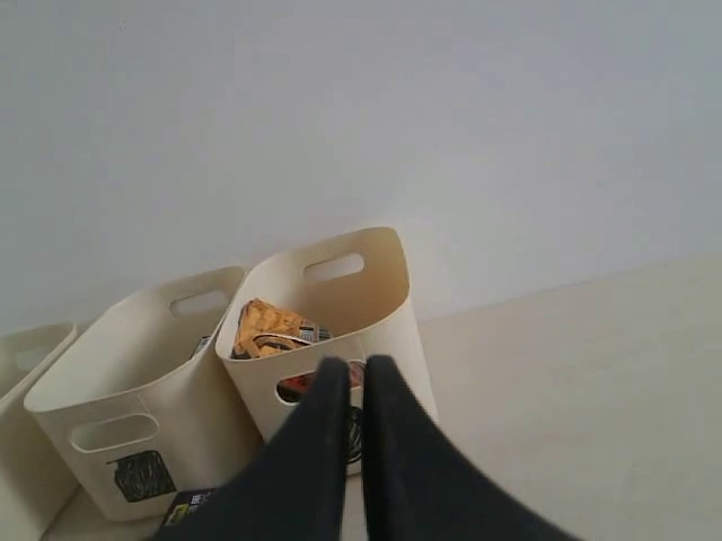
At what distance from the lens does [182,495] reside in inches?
19.59

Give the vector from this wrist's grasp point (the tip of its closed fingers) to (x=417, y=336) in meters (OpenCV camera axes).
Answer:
(0.052, 0.047, 0.365)

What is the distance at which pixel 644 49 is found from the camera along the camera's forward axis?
580 millimetres

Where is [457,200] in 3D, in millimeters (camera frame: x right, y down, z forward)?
(115, -55, 650)

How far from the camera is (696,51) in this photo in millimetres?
580

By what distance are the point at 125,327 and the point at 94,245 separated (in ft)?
0.356

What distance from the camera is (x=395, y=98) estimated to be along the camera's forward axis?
60.7 centimetres

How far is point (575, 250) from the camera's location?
672mm

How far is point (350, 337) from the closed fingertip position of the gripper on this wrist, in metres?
0.313

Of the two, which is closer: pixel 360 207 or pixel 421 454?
pixel 421 454

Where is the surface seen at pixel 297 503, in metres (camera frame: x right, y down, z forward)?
(-0.007, 0.030, 0.066)

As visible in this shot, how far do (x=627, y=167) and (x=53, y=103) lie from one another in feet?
2.109

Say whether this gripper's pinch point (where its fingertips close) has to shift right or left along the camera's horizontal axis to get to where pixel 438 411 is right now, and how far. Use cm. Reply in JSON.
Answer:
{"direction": "right", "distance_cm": 7.7}

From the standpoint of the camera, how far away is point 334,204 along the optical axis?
25.88 inches

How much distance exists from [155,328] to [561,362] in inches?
18.96

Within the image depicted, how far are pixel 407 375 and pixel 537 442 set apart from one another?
12.1 centimetres

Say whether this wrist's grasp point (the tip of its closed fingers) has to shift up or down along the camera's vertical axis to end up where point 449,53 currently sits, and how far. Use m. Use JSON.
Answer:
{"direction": "up", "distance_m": 0.235}

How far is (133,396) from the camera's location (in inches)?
17.92

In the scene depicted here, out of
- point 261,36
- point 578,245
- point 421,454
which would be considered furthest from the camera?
point 578,245

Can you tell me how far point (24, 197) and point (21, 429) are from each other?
278 mm

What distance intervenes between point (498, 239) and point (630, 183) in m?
0.158

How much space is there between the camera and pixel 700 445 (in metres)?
0.418

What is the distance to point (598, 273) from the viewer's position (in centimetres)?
68.2

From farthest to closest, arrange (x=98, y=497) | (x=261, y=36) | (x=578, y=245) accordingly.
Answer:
(x=578, y=245) → (x=261, y=36) → (x=98, y=497)

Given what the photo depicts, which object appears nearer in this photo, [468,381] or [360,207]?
[468,381]

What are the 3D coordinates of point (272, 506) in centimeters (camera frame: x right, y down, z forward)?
(-1.0, 3.0, 6.5)

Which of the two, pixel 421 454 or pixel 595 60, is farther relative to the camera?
pixel 595 60
